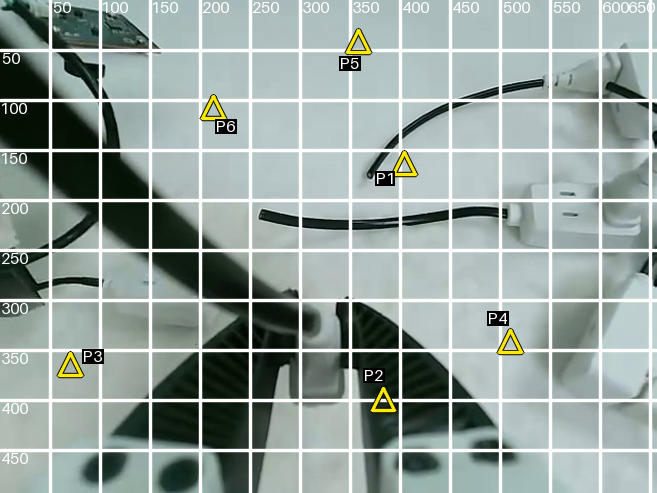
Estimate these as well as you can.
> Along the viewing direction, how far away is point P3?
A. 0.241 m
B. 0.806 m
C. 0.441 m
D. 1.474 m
A. 0.241 m
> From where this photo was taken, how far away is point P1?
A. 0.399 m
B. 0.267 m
B. 0.267 m
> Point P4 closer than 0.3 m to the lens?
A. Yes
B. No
A. Yes
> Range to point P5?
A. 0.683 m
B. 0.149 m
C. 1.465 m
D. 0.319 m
D. 0.319 m
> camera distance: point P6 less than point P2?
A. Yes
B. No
B. No
